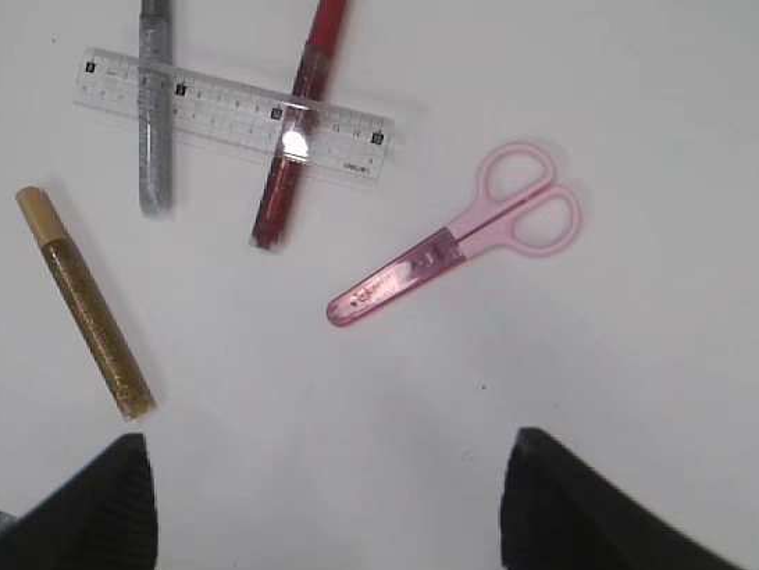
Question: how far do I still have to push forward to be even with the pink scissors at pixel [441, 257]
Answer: 19.3 cm

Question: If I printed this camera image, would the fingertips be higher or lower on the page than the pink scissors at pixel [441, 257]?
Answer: lower

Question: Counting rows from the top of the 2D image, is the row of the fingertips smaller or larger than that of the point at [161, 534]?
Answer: smaller

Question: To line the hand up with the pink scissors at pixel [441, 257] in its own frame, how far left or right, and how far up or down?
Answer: 5.7 cm to the right, 3.5 cm down

